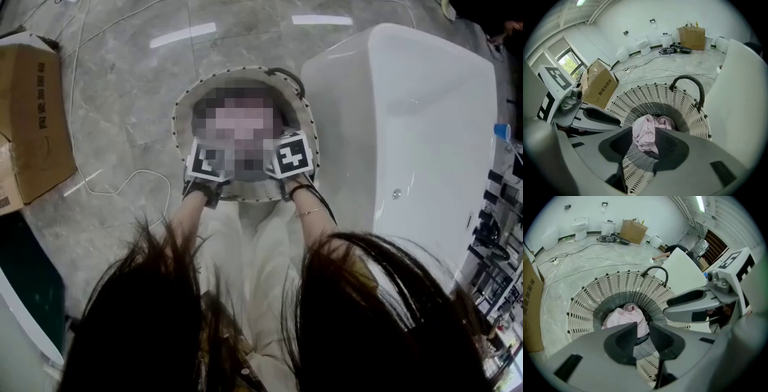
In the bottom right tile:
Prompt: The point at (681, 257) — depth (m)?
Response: 0.259 metres

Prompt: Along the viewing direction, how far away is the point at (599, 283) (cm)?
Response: 17.2 centimetres

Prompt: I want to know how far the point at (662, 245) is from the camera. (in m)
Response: 2.803 metres

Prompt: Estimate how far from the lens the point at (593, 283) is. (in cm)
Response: 15.4 centimetres

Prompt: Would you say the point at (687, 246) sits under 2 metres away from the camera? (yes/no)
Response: No

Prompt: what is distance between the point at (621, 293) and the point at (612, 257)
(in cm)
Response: 84.1 centimetres

